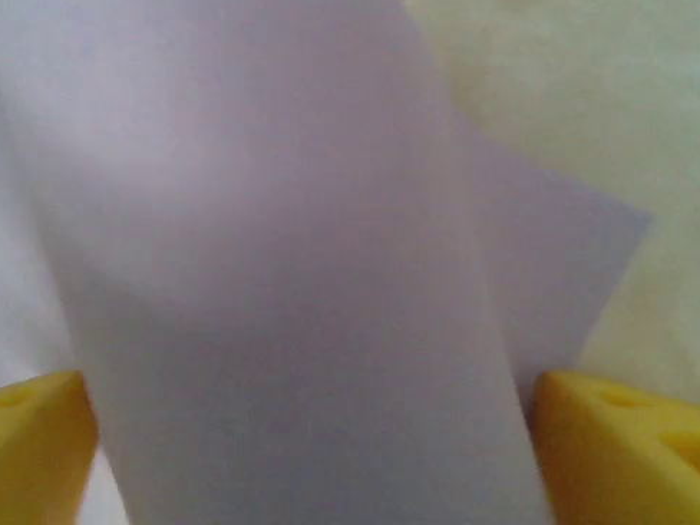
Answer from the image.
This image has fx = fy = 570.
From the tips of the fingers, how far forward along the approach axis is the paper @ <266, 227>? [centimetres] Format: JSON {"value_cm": 0.9}
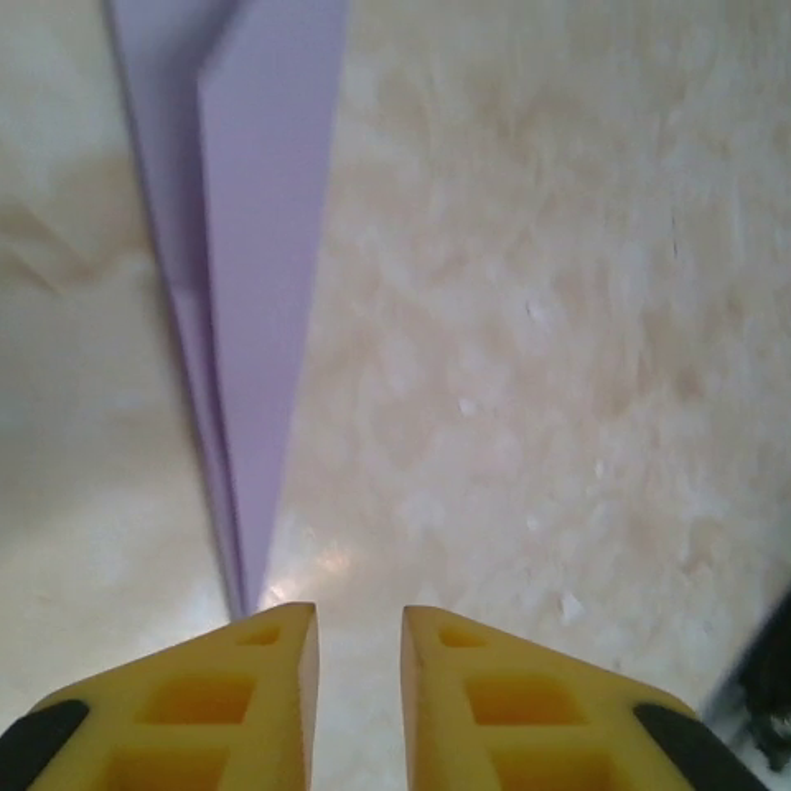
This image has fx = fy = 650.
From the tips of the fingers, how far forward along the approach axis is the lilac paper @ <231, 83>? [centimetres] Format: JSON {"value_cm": 10.8}
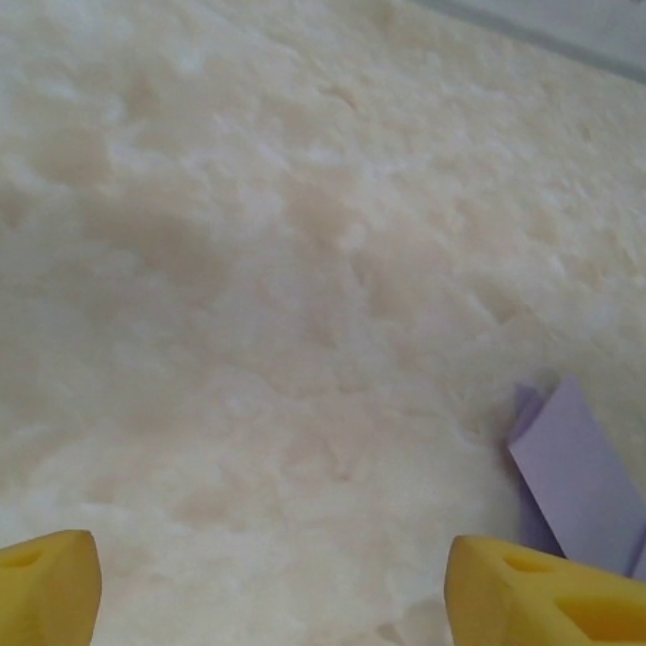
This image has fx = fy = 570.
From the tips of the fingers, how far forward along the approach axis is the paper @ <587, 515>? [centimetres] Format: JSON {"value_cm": 17.8}
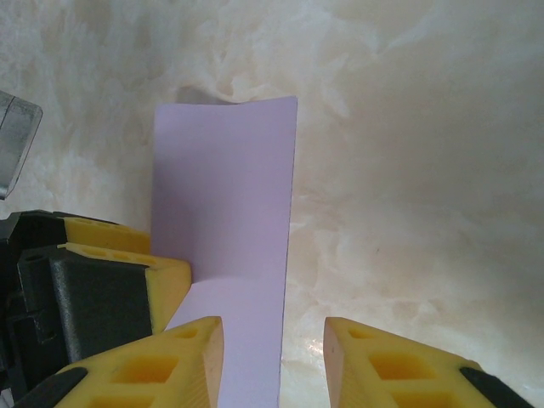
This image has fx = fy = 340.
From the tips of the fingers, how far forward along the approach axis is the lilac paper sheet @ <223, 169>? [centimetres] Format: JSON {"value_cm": 10.4}
